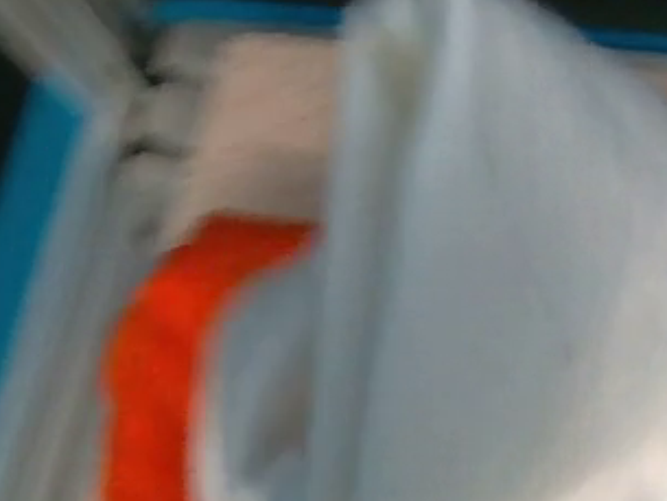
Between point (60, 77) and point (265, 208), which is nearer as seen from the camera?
point (265, 208)

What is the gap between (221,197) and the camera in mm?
297

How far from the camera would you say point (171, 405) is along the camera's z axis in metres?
0.240

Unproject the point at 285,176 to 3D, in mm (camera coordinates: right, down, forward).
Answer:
(-17, -25, 294)

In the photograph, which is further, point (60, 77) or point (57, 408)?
point (60, 77)

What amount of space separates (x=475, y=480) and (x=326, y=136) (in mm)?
159

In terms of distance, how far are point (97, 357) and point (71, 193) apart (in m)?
0.074

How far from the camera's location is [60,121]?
347 millimetres

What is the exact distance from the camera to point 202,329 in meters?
0.240

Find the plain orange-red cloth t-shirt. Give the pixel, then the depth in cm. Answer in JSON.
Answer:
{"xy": [158, 488], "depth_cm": 23.4}

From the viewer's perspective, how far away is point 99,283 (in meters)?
0.313

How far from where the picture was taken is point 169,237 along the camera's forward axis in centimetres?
30.8

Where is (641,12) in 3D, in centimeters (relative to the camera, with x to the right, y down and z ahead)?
(9.4, -7.2, 28.7)

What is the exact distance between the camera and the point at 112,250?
0.317 metres

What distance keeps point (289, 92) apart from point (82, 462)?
149mm

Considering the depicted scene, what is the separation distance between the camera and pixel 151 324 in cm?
24.6
